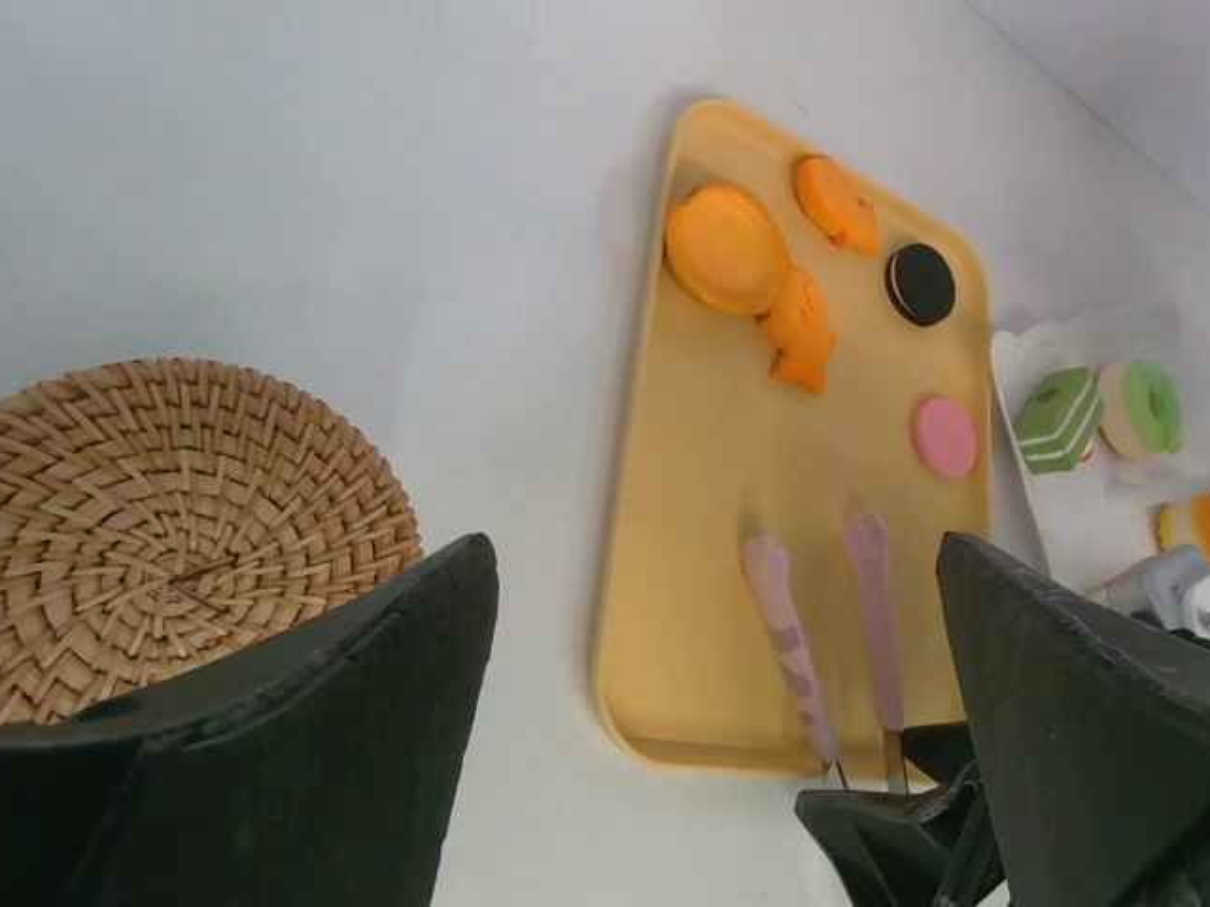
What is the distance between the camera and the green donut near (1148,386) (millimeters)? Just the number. 537
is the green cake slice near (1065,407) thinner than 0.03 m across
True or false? False
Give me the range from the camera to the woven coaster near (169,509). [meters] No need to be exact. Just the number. 0.17
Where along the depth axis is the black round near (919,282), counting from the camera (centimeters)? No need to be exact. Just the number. 45
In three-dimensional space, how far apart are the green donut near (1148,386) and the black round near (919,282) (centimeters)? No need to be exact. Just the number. 20
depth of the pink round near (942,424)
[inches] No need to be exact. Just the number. 18
